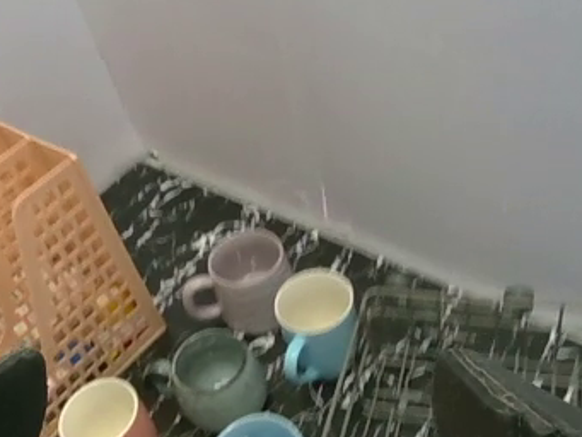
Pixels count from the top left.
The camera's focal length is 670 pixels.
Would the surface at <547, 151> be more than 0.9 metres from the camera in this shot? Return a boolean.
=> False
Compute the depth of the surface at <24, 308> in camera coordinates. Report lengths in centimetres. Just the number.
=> 75.8
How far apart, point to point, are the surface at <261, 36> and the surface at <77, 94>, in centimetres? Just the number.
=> 38.0
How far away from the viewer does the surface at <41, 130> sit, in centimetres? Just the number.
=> 101.2
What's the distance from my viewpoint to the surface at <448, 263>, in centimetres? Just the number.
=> 81.9
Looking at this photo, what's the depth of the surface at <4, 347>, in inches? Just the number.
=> 29.9
